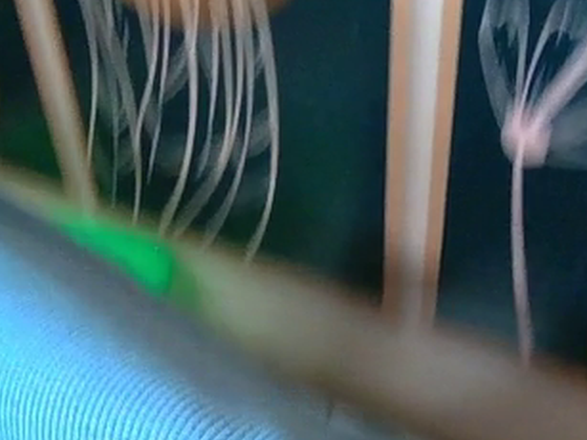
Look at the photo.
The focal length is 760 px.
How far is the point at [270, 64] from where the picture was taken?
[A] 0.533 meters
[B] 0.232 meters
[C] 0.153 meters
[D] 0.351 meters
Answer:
[A] 0.533 meters
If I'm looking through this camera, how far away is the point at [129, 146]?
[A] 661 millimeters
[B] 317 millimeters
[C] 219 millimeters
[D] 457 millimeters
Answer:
[A] 661 millimeters
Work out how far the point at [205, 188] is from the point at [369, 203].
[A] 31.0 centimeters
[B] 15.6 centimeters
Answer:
[B] 15.6 centimeters
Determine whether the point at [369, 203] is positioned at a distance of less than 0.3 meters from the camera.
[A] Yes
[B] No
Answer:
[B] No
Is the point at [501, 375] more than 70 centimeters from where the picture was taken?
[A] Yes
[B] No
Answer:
[B] No
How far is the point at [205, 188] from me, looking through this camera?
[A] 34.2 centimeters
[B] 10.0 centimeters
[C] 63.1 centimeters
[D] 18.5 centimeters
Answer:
[C] 63.1 centimeters
